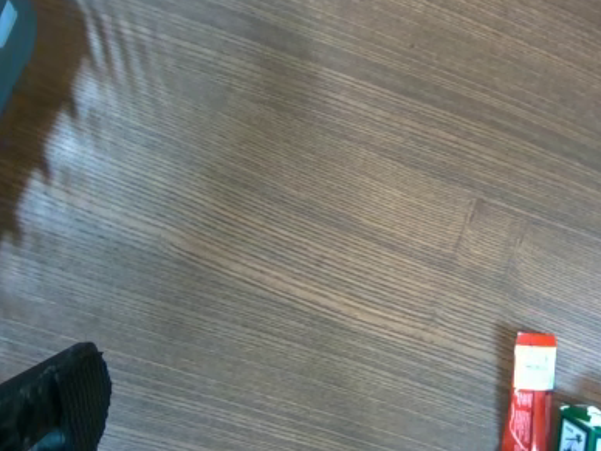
approach-axis distance from the fingertips to the red stick pack = 14.0 centimetres
fingertip-to-red stick pack lateral offset = right: 10.2 centimetres
EE-frame vertical error the red stick pack = down: 17.9 centimetres
